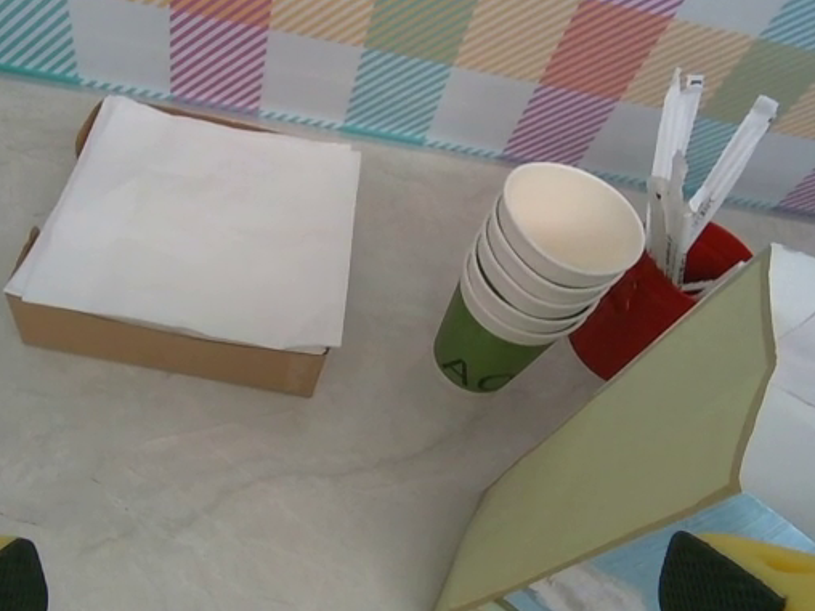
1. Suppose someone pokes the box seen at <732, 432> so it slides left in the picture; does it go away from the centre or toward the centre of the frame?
Toward the centre
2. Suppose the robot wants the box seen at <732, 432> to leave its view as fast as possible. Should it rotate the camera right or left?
Left
